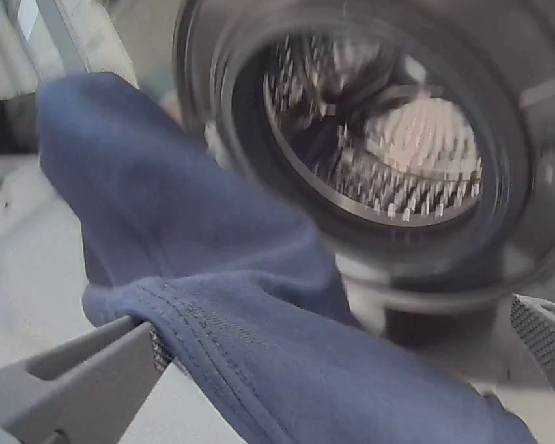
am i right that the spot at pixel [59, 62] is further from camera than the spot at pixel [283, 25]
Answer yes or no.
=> yes
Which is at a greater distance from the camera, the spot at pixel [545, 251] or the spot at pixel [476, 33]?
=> spot at pixel [545, 251]
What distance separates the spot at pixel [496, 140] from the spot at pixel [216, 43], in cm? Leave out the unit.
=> 28.5
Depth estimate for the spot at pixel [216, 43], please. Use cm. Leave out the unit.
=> 32.1
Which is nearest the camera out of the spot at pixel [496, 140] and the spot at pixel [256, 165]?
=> spot at pixel [496, 140]
